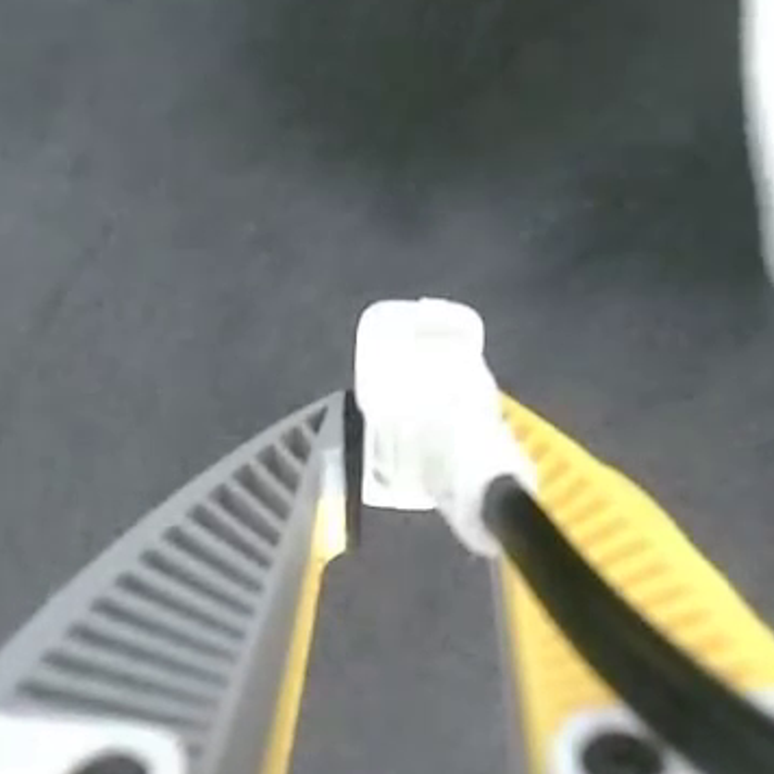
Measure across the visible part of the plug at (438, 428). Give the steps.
True size ≈ 1.9 cm
Endpoints: (364, 434), (507, 424)
Apparent size = √((507 - 364)² + (434 - 424)²) = 143 px
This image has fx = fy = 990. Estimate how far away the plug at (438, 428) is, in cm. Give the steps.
Distance from the camera = focal length · true size / apparent size = 990 · 1.9 / 143 = 13.2 cm
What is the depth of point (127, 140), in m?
0.157
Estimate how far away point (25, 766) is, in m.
0.071
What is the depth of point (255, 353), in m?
0.167
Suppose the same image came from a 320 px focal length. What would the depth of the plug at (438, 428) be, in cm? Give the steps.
Distance from the camera = focal length · true size / apparent size = 320 · 1.9 / 143 = 4.3 cm
